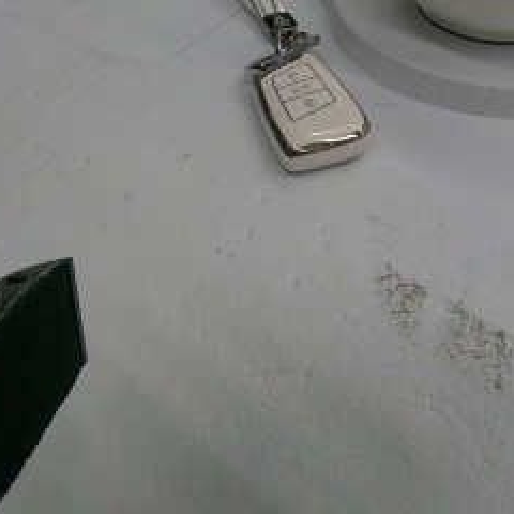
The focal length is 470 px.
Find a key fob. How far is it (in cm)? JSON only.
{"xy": [311, 112], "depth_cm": 19.6}
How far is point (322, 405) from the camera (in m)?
0.141
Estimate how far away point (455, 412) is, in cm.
13.9
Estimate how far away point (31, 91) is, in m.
0.239
